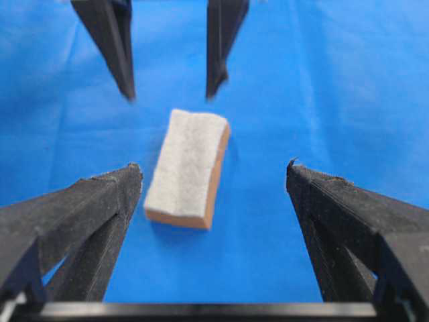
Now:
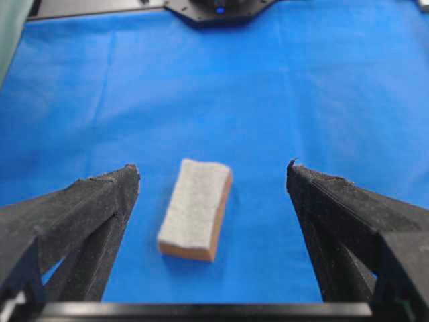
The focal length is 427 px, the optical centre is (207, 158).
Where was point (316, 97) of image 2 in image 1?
[327, 31]
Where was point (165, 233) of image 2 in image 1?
[153, 200]
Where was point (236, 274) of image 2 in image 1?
[234, 242]
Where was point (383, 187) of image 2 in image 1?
[404, 139]
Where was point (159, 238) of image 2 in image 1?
[146, 205]
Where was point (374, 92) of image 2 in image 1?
[394, 24]
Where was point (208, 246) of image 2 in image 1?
[202, 214]
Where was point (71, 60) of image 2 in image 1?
out of view
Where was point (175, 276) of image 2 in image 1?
[166, 246]
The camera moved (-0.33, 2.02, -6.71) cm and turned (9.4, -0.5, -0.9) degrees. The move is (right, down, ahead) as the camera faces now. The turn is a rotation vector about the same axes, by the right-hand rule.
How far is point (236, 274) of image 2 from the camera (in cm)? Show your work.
Same point in image 1: (234, 242)
Lens distortion: small
Without the rotation = (234, 242) rotated by (-9.4, 0.5, 0.9) degrees = (237, 318)
Parallax in y = 318 - 274 = 44 px
Pixels from centre = 318 - 158 = 160 px
Depth = (focal length * move down - pixels from centre * move ahead) / parallax = (427 * 2.02 - 160 * (-6.71)) / 44 = (862.54 - (-1073.6)) / 44 = 1936.14 / 44 = 44.0 cm
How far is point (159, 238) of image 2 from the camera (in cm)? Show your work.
Same point in image 1: (146, 205)
Lens distortion: small
Without the rotation = (146, 205) rotated by (-9.4, 0.5, 0.9) degrees = (147, 277)
Parallax in y = 277 - 238 = 39 px
Pixels from centre = 277 - 158 = 119 px
Depth = (focal length * move down - pixels from centre * move ahead) / parallax = (427 * 2.02 - 119 * (-6.71)) / 39 = (862.54 - (-798.49)) / 39 = 1661.03 / 39 = 42.6 cm
